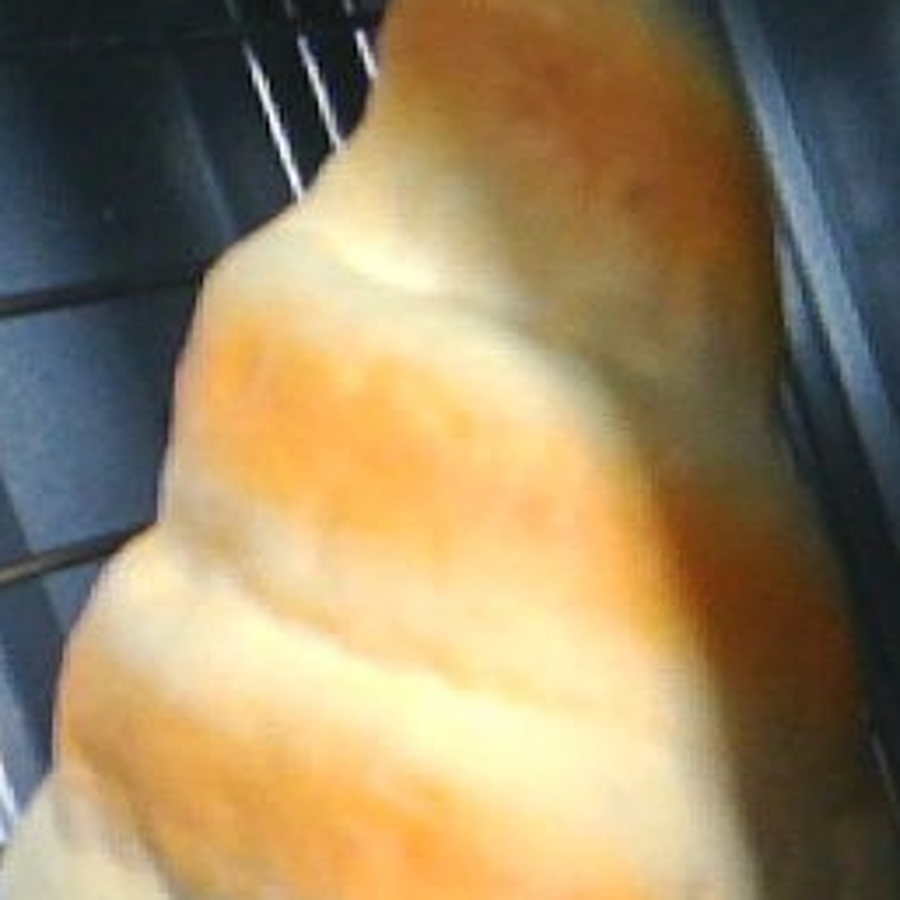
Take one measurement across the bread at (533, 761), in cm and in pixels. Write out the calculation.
Real size: about 6.4 cm
Edges: (82, 620), (897, 875)
Size in the image = sqrt((897 - 82)^2 + (875 - 620)^2) = 854 px
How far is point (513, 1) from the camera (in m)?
0.118
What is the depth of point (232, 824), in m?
0.109
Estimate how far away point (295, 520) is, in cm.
11.1
